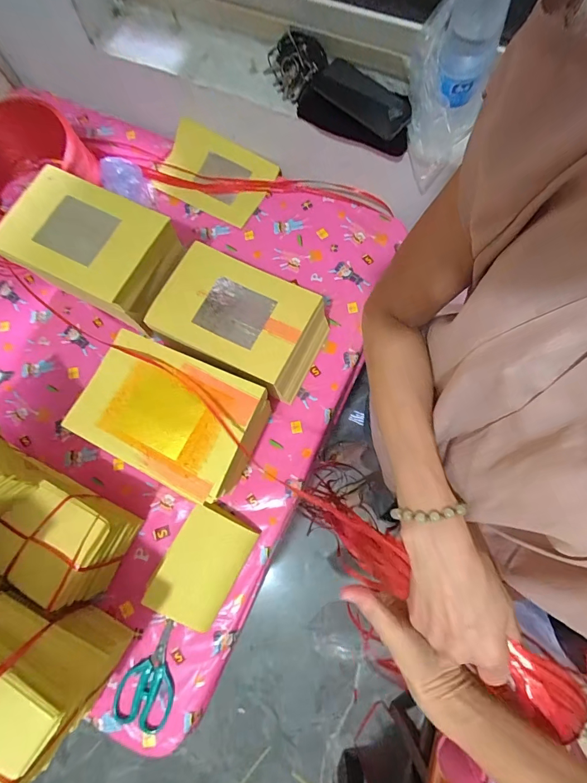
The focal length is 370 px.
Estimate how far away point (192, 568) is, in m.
0.556
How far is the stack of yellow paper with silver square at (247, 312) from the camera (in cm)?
63.8
